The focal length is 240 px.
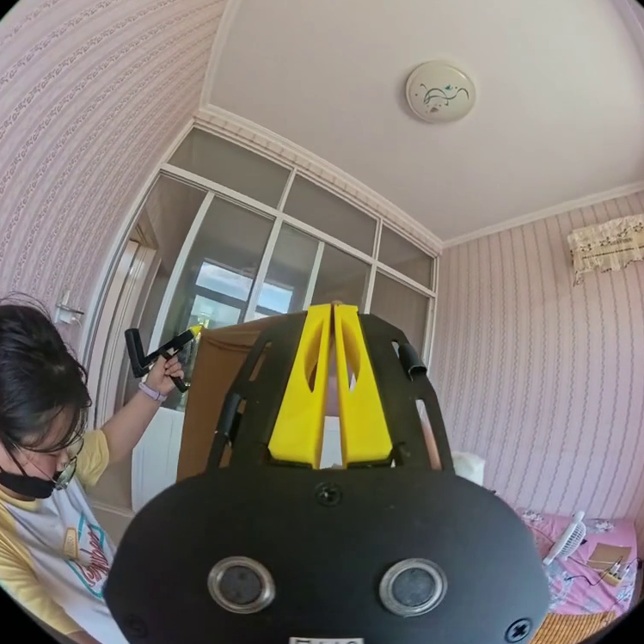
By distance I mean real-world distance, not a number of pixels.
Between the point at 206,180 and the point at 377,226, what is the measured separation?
1.58m

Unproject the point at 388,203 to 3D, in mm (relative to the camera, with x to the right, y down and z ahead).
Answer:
(659, -1176, 2171)

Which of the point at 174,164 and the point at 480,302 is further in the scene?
the point at 480,302

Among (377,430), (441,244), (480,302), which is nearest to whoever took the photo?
(377,430)

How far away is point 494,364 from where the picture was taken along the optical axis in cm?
176.8

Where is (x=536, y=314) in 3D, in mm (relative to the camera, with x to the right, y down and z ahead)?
(1790, -33, 1542)

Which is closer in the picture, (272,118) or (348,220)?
(272,118)

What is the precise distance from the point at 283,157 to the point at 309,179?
291 mm

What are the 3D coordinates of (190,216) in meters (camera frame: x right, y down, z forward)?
(-1.004, -0.780, 1.565)

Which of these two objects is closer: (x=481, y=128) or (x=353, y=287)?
(x=481, y=128)

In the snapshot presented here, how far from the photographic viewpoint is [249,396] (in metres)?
0.07

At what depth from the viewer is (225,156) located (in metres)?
1.57

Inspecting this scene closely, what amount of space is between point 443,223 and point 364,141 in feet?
4.14

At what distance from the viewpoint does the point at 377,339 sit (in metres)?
0.09

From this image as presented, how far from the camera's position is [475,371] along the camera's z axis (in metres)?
1.91

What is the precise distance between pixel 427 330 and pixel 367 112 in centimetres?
207.9

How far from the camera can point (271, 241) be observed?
5.650 ft

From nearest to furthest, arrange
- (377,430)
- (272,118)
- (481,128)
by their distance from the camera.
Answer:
(377,430) < (481,128) < (272,118)

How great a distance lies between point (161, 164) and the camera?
126.8cm

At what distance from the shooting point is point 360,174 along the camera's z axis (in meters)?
1.91

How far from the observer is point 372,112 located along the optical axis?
127.0 centimetres

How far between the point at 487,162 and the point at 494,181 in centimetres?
22.8

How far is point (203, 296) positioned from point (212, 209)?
0.64m
